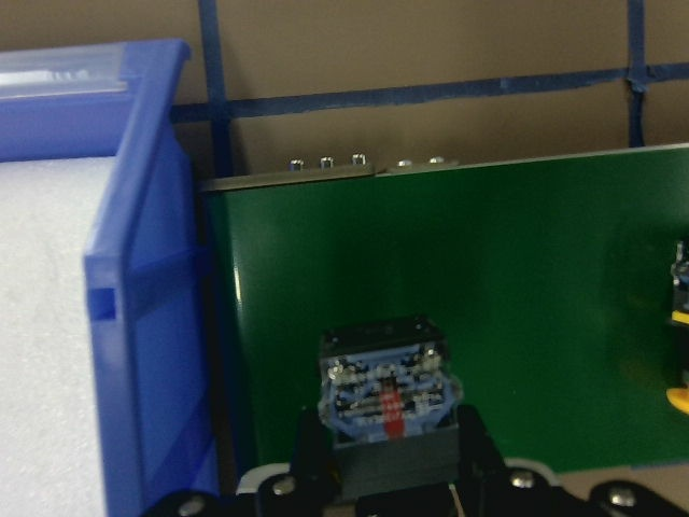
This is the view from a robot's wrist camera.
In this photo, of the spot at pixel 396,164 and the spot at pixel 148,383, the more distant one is the spot at pixel 396,164.
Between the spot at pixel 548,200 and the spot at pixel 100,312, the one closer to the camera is the spot at pixel 100,312.
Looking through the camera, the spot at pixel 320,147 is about 290 mm away.
